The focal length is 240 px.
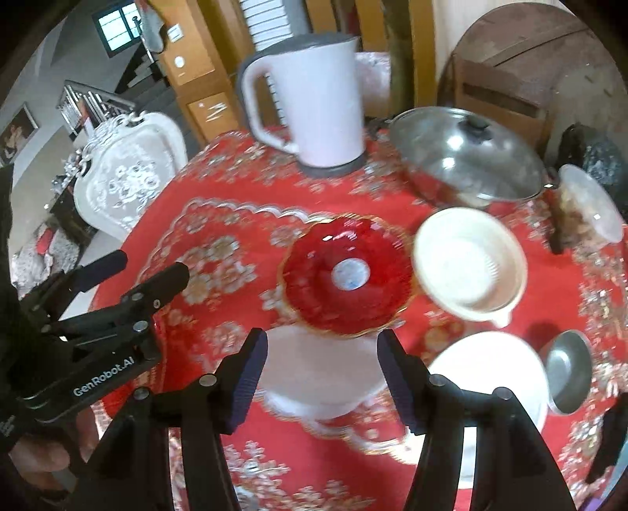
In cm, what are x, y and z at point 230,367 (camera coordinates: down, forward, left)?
(3.8, 8.6, 3.6)

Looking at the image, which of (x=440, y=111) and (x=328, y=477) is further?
(x=440, y=111)

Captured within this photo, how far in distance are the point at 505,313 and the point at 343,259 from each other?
0.699ft

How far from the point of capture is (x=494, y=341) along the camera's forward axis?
18.2 centimetres

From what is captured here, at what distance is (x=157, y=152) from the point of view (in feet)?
2.139

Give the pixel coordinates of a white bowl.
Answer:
(322,369)

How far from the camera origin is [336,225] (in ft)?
1.039

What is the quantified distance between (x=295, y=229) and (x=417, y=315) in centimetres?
21.4

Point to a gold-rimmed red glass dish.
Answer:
(347, 275)

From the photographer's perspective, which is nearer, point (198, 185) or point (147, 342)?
point (147, 342)

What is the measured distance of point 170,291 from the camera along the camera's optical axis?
12.9cm

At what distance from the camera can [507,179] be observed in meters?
0.294

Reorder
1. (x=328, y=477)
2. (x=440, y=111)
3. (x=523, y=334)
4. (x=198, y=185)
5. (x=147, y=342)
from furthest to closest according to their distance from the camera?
(x=198, y=185) > (x=440, y=111) > (x=523, y=334) > (x=328, y=477) > (x=147, y=342)

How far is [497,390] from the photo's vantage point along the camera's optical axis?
0.208 feet

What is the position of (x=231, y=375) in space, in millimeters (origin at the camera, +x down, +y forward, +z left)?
(40, 81, 34)

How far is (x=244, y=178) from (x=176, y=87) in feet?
3.230

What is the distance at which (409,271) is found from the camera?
10.36 inches

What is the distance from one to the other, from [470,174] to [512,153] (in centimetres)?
9.8

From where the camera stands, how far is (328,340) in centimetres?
24.0
